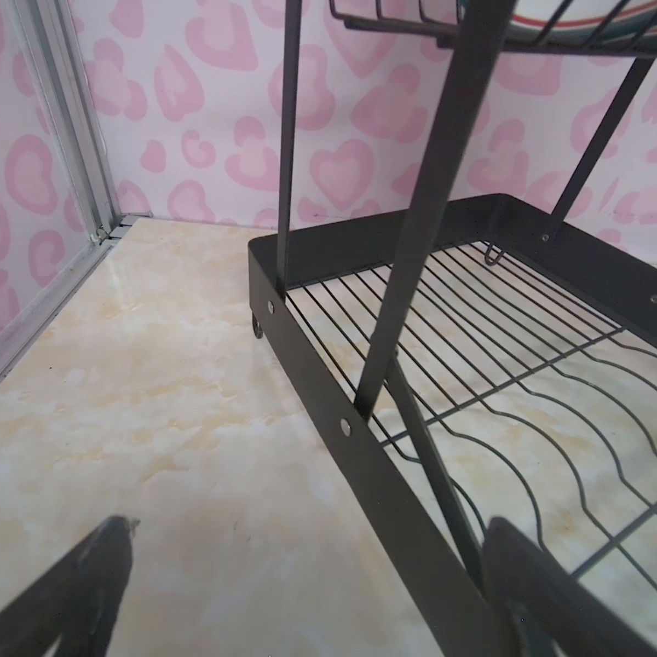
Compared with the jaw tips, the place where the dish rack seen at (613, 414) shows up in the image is higher.
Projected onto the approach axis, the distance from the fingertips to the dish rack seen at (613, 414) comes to 0.14 m.
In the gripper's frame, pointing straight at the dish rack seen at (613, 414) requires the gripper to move down.
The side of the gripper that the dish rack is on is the right.
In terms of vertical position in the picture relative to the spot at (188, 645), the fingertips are further up.
